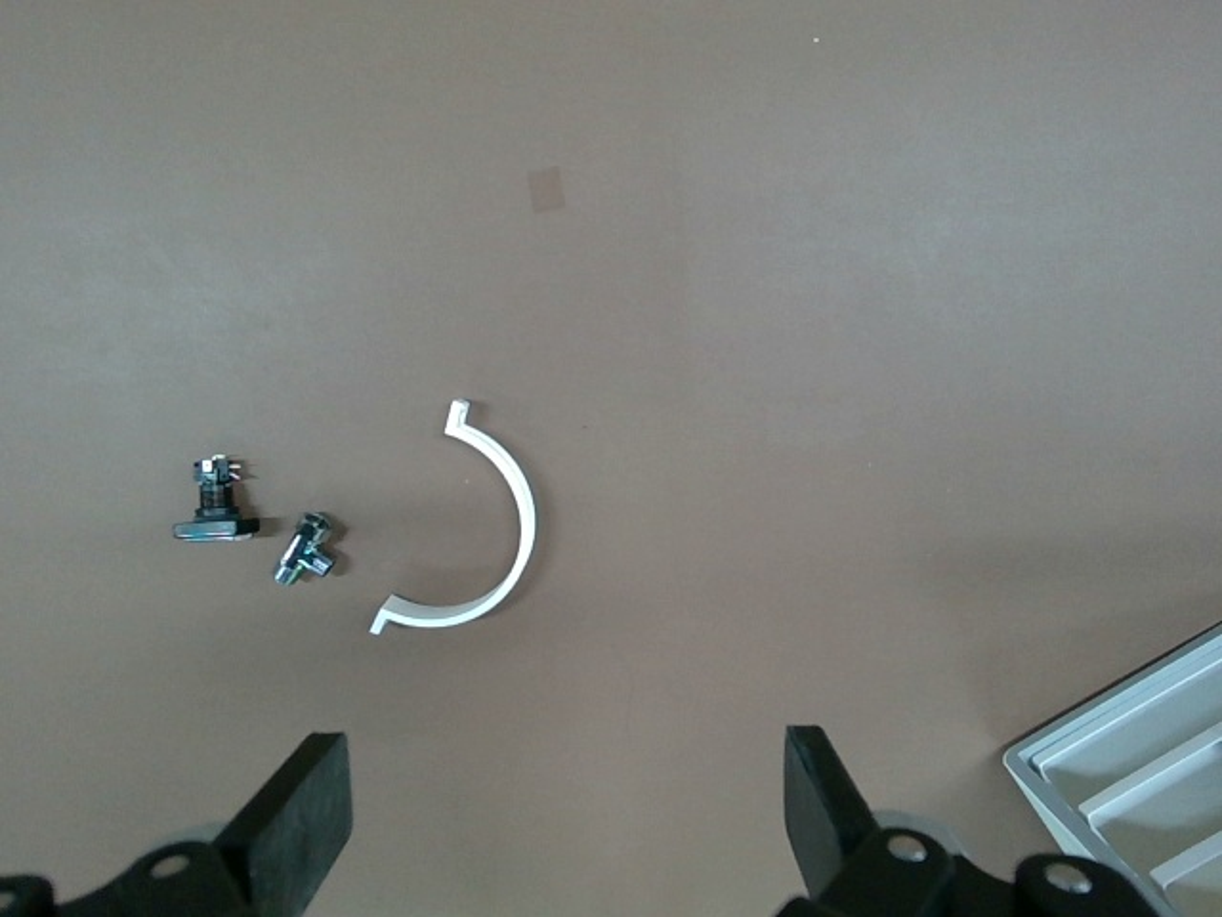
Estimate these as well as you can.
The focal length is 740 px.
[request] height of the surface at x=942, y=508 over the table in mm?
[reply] around 0 mm
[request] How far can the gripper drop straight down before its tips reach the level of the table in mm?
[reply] around 403 mm
